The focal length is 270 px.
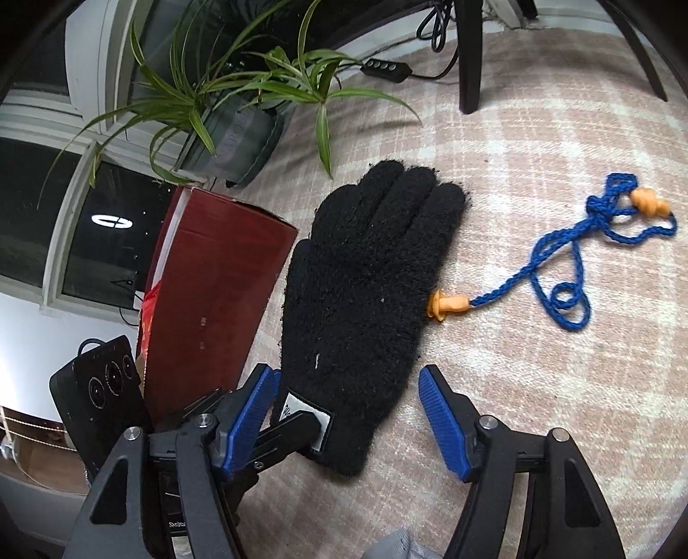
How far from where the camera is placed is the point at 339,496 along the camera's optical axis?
141 millimetres

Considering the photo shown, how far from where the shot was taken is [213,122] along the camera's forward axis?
0.253m

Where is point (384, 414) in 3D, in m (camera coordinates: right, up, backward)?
(0.022, -0.061, -0.130)

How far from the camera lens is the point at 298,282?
0.182 m

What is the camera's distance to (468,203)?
0.395 ft

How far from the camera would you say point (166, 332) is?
0.178 metres

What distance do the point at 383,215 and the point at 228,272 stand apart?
0.133m

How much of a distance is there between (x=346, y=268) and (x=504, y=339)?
3.68 inches

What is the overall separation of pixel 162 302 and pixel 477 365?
21.1 centimetres

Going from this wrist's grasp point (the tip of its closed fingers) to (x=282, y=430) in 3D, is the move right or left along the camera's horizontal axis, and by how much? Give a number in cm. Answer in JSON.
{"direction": "left", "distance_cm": 3.2}

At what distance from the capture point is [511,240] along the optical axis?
0.104 m

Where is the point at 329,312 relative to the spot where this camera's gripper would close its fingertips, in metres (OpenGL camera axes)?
(-0.009, 0.028, -0.028)

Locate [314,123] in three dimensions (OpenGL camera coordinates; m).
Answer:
(-0.033, 0.206, -0.262)

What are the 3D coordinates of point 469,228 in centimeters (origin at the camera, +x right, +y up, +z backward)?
(6.4, 3.6, -11.9)

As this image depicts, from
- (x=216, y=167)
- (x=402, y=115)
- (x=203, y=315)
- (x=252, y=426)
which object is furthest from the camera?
(x=216, y=167)

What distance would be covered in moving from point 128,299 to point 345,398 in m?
0.663

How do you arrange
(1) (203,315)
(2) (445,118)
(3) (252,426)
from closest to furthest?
(3) (252,426) < (2) (445,118) < (1) (203,315)

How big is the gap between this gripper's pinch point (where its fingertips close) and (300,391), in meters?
0.043

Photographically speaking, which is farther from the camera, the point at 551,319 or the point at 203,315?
the point at 203,315

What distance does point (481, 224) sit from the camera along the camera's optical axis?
0.115 metres

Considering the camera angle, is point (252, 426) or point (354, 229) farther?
point (354, 229)

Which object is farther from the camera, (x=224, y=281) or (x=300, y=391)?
(x=224, y=281)

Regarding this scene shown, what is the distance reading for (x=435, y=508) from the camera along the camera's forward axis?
0.100m

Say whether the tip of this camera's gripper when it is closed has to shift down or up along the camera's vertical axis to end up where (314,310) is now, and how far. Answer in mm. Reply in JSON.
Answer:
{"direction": "up", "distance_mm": 29}

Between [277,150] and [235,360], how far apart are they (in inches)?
10.76

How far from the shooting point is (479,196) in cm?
11.6

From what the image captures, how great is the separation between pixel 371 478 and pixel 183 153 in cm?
39.4
